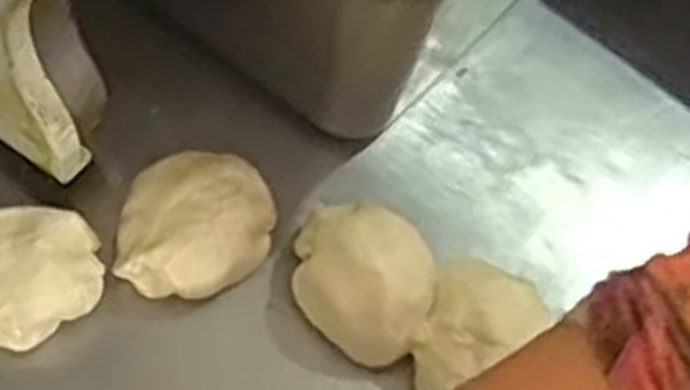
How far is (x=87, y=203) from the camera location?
1.858 ft

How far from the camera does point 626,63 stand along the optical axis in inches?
25.34

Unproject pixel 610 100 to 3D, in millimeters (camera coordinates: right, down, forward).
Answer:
(144, -52, 627)

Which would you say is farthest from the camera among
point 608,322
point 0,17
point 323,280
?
point 323,280

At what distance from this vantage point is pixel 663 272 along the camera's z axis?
340 mm

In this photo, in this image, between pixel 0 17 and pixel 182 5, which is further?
pixel 182 5

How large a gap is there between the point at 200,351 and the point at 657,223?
0.822ft

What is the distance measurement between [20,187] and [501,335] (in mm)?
261

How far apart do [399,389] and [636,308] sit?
0.205 meters

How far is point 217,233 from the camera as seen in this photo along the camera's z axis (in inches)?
20.16

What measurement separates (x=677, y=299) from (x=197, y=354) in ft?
0.836

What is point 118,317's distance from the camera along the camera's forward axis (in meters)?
0.517

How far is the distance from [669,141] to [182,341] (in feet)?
0.942

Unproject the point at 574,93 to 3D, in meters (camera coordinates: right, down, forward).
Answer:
(0.125, -0.056, 0.626)

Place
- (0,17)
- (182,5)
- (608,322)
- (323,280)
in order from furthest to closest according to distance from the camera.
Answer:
1. (182,5)
2. (323,280)
3. (0,17)
4. (608,322)

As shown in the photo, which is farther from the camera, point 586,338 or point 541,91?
point 541,91

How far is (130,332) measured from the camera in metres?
0.515

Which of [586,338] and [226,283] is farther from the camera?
[226,283]

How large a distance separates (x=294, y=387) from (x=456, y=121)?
18.3cm

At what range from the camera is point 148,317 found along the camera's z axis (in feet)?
1.708

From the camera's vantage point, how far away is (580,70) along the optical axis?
0.634m

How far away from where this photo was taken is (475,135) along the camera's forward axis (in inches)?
23.96

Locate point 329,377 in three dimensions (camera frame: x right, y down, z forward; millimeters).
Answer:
(-8, 88, 524)
